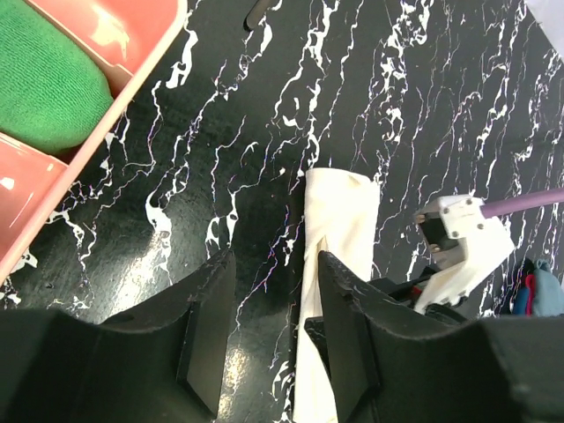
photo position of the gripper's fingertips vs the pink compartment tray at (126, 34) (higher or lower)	Lower
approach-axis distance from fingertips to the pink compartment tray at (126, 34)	6.7 inches
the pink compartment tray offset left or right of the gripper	Left: 4.3 inches
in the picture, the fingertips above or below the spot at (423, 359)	Above
